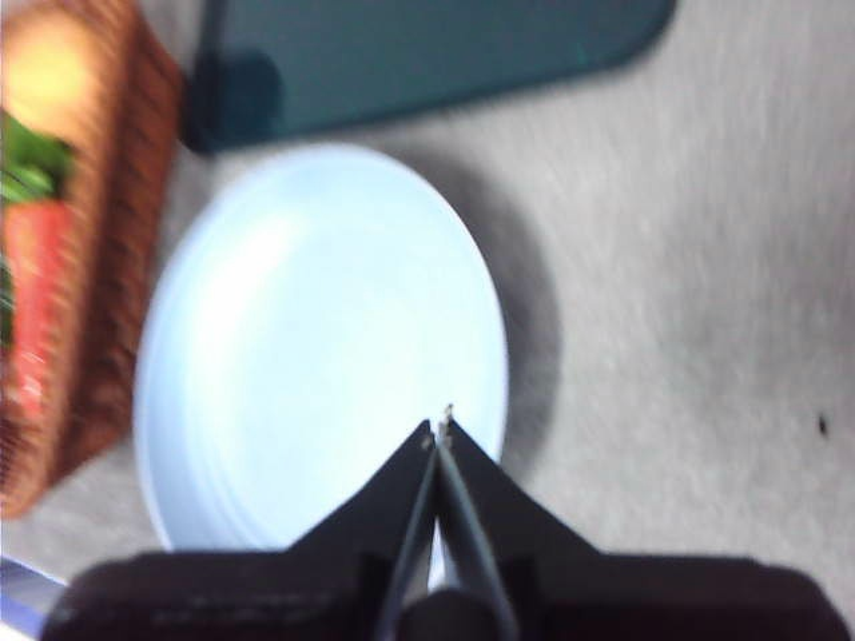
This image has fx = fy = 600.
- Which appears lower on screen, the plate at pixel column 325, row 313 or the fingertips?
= the fingertips
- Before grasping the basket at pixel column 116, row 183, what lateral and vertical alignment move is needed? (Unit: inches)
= left 6.5, then up 1.0
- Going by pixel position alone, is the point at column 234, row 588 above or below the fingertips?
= below
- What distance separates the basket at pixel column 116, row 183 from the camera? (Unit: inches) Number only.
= 12.1
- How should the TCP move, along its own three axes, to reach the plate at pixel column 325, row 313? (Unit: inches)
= left 2.1, then down 1.0, then forward 6.1
